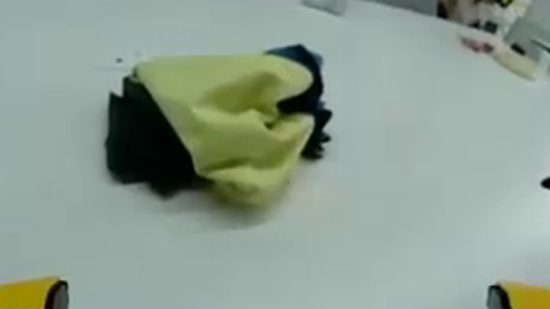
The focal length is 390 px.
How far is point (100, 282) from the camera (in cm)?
21.9
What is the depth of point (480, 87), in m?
0.85
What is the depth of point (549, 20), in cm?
398.5
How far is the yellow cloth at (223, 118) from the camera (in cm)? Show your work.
Physical size ≈ 12.1 cm
Edges: (223, 56), (223, 196)
Size in the image = 196 - 56 = 140 px
Depth = focal length · physical size / size in the image = 390 · 12.1 / 140 = 33.7 cm
